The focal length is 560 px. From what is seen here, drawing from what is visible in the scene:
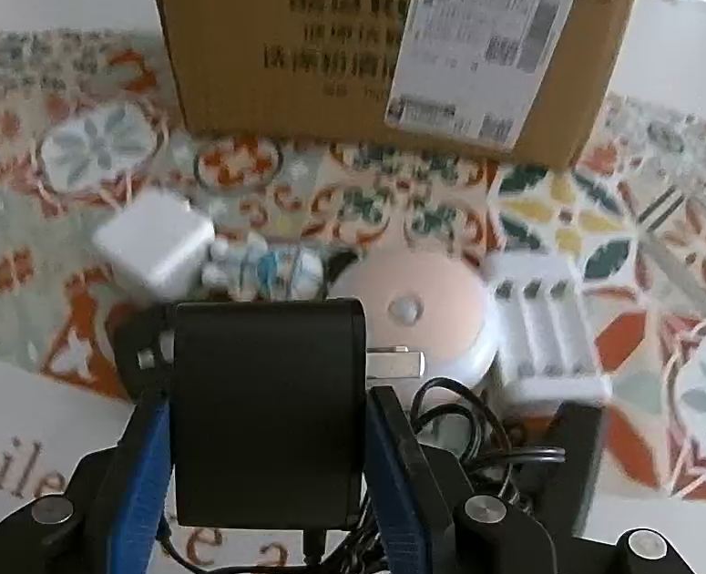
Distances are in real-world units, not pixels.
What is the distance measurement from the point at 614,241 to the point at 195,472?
25.4 centimetres

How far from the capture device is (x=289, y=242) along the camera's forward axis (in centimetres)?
27.0

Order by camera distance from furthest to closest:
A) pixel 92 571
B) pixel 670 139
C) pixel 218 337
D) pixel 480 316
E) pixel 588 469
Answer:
1. pixel 670 139
2. pixel 480 316
3. pixel 588 469
4. pixel 218 337
5. pixel 92 571

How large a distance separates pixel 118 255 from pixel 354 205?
0.399ft

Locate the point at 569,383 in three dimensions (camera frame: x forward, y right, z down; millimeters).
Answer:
(216, 89, 39)

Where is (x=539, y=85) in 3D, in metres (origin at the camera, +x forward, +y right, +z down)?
(0.262, 0.098, -0.100)

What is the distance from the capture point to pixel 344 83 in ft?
0.90

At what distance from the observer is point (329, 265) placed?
0.26m

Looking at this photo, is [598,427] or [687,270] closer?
[598,427]

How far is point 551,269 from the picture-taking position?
0.25 meters

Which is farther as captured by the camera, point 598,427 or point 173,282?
point 173,282

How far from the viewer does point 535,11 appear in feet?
0.75

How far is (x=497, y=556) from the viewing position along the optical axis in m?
0.07

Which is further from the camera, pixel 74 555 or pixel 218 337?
pixel 218 337

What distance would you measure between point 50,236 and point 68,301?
48mm

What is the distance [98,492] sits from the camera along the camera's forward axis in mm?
79

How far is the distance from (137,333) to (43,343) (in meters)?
0.06

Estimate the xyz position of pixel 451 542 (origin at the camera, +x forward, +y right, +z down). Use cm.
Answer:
(7.5, 1.5, 3.7)

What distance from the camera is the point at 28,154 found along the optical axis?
0.30 metres

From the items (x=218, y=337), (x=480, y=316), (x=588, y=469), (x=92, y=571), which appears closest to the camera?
(x=92, y=571)

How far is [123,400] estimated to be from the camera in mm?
216

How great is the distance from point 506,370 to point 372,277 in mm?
68

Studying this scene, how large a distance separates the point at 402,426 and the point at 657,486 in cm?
16.7
